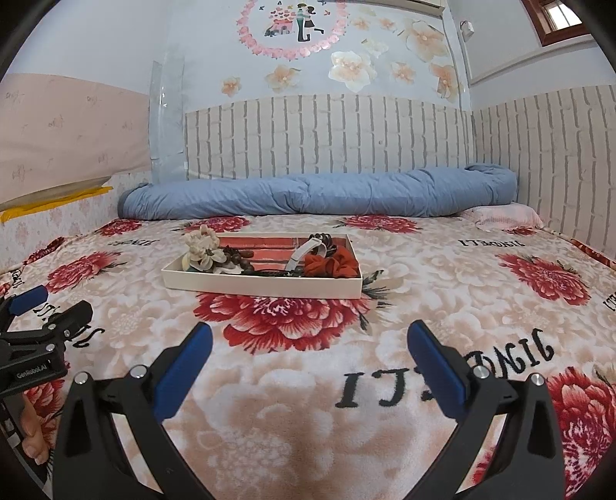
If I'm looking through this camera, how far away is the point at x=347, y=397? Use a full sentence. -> The point at x=347, y=397 appears at a camera distance of 6.9 inches.
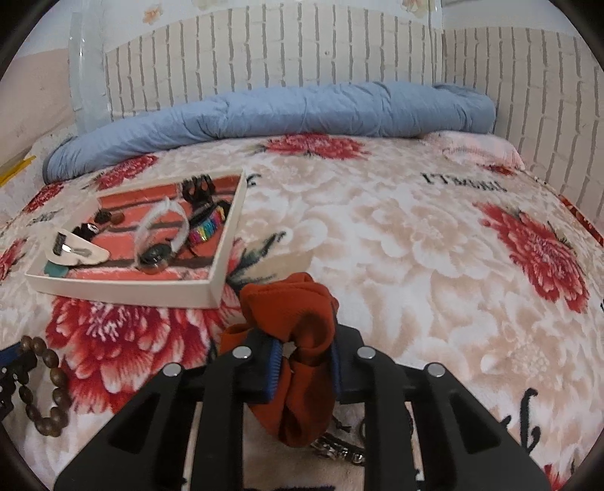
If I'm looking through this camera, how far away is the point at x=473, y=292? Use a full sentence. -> The point at x=473, y=292 appears at a camera distance of 7.0 inches.
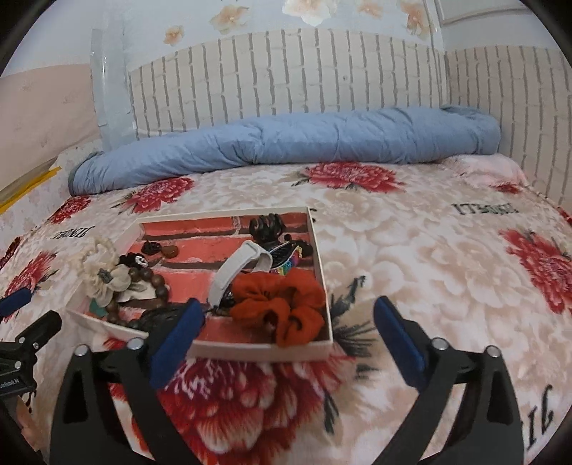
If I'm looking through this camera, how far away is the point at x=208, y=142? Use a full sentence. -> The point at x=208, y=142 appears at a camera distance of 25.8 inches.
